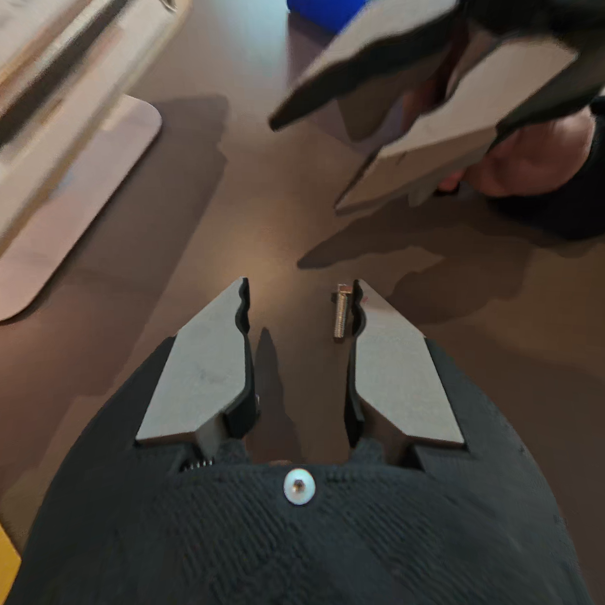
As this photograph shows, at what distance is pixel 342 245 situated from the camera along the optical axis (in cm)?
21.6

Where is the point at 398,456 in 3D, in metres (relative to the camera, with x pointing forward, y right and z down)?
(0.065, 0.024, 0.038)

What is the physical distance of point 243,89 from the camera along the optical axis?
26.1 cm

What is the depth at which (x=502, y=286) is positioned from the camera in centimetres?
21.0

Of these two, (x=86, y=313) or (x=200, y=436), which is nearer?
(x=200, y=436)

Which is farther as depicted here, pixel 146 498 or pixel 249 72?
pixel 249 72

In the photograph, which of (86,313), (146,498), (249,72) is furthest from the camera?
(249,72)

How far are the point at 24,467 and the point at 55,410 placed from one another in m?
0.033

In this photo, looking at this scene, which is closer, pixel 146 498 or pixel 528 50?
pixel 146 498

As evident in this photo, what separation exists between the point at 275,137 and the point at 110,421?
259 mm

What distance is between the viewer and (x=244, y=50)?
27.7 cm

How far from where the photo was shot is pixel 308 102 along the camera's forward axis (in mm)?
127

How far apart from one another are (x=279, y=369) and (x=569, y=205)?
0.260 m

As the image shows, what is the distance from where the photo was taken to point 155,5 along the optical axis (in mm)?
149

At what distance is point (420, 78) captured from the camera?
144 millimetres

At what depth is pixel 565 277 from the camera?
0.215m

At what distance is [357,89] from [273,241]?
0.111 meters

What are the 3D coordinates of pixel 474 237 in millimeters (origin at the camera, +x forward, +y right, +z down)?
(223, 146, -56)

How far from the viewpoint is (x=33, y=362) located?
0.584 ft

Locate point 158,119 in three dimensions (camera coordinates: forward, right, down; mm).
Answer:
(240, -132, -168)

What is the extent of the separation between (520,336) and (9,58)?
336 millimetres

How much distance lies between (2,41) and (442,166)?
19.8 centimetres

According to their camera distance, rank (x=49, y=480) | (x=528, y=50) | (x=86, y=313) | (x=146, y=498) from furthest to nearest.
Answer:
(x=86, y=313)
(x=49, y=480)
(x=528, y=50)
(x=146, y=498)
